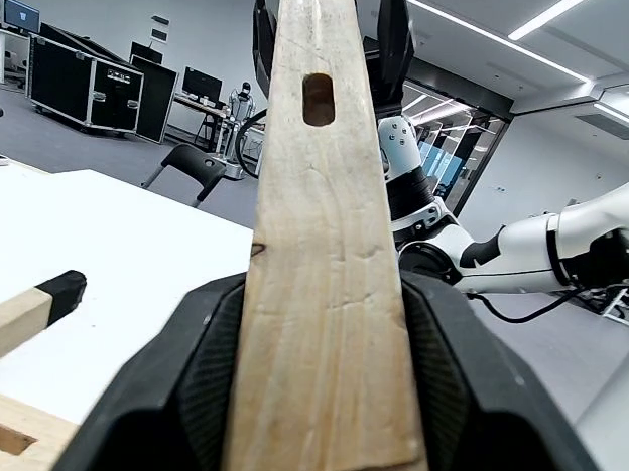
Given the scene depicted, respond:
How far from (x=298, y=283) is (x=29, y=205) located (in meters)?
0.62

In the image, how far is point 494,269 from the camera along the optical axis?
31.1 centimetres

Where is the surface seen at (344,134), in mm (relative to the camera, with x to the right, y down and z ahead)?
(10, -33, 102)

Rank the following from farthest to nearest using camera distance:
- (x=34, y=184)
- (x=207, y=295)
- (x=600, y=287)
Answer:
(x=34, y=184)
(x=600, y=287)
(x=207, y=295)

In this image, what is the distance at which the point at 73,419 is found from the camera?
8.82 inches

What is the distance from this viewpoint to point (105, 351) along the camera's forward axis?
11.63 inches

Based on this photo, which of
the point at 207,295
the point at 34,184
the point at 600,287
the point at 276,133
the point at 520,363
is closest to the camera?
the point at 520,363

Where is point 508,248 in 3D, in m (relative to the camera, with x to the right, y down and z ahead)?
(0.196, 0.013, 0.305)

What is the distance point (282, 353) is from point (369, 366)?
2.0 centimetres

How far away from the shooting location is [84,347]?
0.955ft

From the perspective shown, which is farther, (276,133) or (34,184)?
(34,184)

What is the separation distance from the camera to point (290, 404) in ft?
0.21

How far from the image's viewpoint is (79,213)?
52.9 centimetres

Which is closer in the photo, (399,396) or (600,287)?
(399,396)

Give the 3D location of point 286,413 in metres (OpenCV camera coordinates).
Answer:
(-0.006, 0.038, 0.062)

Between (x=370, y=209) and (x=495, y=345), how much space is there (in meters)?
0.05

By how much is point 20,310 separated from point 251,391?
0.12 meters

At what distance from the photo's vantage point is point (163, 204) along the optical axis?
69.1cm

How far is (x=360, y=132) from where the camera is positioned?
0.334ft

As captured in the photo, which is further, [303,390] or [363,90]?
[363,90]

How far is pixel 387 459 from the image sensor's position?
2.30 inches

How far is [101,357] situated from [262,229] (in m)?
0.30

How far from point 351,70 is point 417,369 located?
0.333 feet
